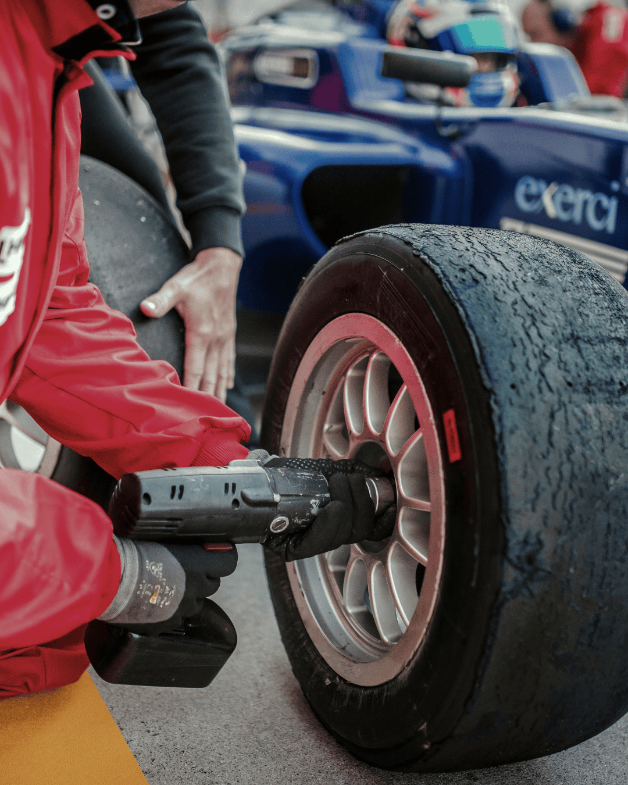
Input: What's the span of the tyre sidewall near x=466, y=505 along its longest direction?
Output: about 436 mm
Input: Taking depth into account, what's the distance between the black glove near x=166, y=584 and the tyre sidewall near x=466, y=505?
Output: about 288 mm
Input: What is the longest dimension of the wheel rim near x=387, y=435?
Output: about 366 mm
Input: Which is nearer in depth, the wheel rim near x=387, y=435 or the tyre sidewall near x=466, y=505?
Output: the tyre sidewall
